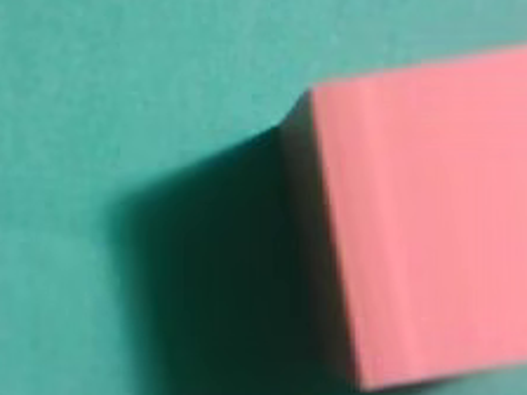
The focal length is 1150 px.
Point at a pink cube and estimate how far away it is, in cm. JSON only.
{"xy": [467, 186], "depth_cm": 11.3}
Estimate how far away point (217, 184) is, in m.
0.145
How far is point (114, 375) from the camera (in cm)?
14.4
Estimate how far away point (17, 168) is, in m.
0.146
